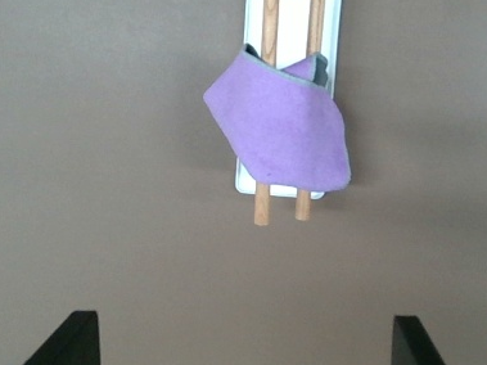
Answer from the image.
How far ahead, along the approach direction, is the towel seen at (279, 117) from the gripper fingers? (in centimetres) Leave out the unit. 29.0
From the hand camera, give the towel's vertical offset from the gripper centerline. (in centimetres) up 7.0
Which way must you shift to be aligned with the towel: left or right? right
